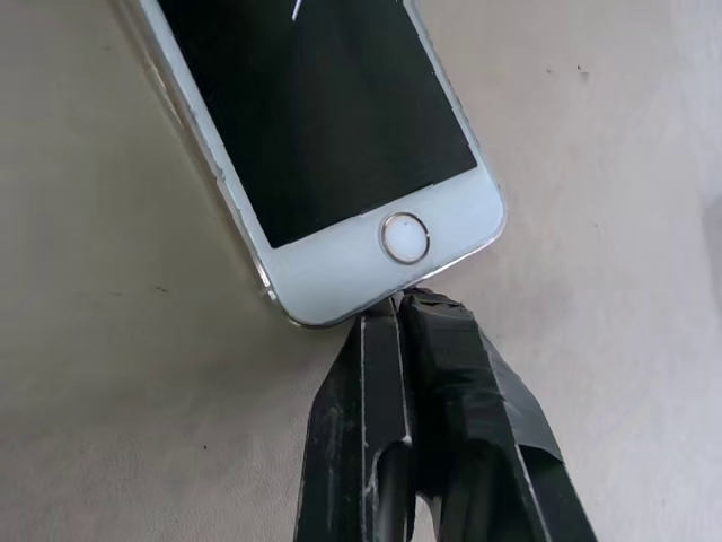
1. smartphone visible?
Yes.
